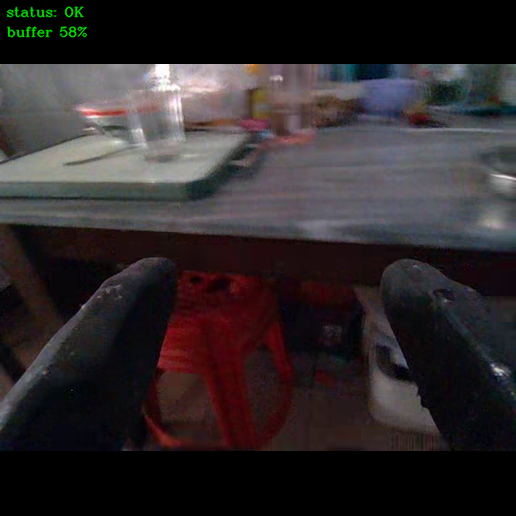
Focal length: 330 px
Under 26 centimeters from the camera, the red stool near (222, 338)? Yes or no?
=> no
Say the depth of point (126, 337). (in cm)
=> 6.6 centimeters
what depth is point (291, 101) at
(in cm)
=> 54.4 centimeters
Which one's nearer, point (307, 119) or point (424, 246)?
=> point (424, 246)
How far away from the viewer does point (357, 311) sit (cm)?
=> 88.7 centimeters
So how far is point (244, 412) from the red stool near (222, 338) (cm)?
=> 18.9 centimeters
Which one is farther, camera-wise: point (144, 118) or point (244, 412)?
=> point (244, 412)
